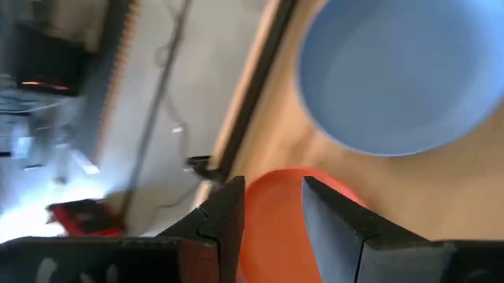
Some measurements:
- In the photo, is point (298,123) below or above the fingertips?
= Above
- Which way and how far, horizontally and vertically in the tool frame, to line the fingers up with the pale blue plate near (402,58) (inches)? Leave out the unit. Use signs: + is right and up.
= [6, 2]
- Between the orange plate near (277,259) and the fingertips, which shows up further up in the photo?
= The fingertips
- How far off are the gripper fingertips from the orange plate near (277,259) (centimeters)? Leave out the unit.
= 27
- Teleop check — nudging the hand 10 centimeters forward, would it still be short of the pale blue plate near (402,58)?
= Yes
